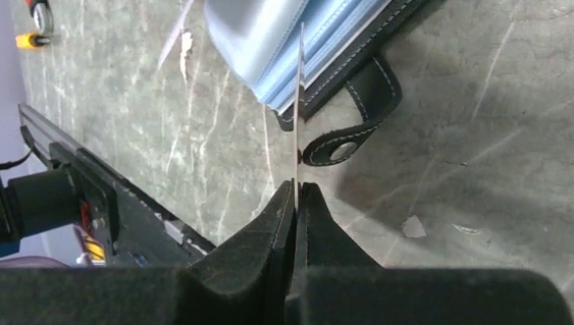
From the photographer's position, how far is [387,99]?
0.157m

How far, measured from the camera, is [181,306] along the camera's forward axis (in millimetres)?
36

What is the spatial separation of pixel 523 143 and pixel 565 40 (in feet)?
0.102

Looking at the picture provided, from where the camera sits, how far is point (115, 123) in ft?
1.300

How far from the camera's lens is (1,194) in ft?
1.471

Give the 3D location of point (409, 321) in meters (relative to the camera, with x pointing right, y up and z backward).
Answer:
(0.009, -0.011, -0.031)

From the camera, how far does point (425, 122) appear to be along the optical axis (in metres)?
0.150

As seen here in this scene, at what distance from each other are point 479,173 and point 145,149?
27.7cm

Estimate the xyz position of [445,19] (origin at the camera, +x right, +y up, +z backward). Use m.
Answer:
(0.050, 0.045, -0.135)

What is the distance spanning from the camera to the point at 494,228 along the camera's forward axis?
0.139 m

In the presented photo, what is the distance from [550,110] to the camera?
0.384 feet

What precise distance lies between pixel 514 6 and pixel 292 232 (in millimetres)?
88

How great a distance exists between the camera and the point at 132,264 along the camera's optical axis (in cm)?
42.7

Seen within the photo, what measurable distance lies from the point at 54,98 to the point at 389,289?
0.593 m

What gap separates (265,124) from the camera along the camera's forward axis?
0.731ft

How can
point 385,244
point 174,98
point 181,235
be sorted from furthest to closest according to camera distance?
1. point 181,235
2. point 174,98
3. point 385,244

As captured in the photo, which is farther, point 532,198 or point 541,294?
point 532,198

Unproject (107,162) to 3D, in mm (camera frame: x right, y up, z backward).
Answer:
(-171, 1, -437)

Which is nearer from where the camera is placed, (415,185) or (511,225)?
(511,225)

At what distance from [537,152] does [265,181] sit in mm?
140

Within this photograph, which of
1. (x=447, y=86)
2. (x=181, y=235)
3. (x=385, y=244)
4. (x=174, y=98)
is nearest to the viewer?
(x=447, y=86)

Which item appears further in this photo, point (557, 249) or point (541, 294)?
point (557, 249)

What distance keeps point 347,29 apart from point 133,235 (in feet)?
1.096
